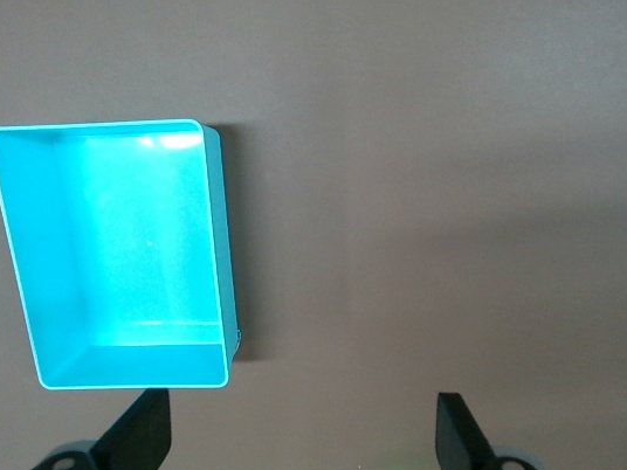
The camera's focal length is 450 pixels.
**Would you say point 112,332 or point 344,80 is farther from the camera?**
point 112,332

**Work out how far point 457,371 is from the camera's viewpoint. Measure in centimetres.**
64.5

**Any idea how far point 213,34 is from point 515,142? Measure in centimetres.**
40.0

